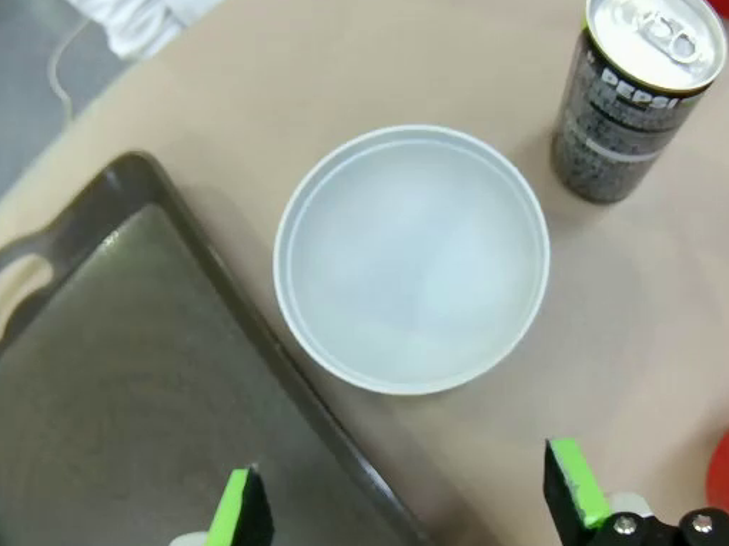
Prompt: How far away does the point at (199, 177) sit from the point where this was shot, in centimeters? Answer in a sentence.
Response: Along the camera's viewing axis, the point at (199, 177) is 26.5cm out.

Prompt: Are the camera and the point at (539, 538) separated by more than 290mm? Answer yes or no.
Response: no

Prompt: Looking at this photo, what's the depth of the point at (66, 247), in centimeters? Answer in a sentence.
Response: The distance from the camera to the point at (66, 247) is 26.8cm.

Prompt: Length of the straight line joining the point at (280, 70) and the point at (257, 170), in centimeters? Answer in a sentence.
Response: The Euclidean distance from the point at (280, 70) to the point at (257, 170) measures 6.0cm.

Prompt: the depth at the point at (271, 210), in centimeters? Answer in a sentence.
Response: The estimated depth of the point at (271, 210) from the camera is 25.7cm.

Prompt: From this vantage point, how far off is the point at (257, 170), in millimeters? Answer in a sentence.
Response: Seen from the camera, the point at (257, 170) lies at a depth of 262mm.

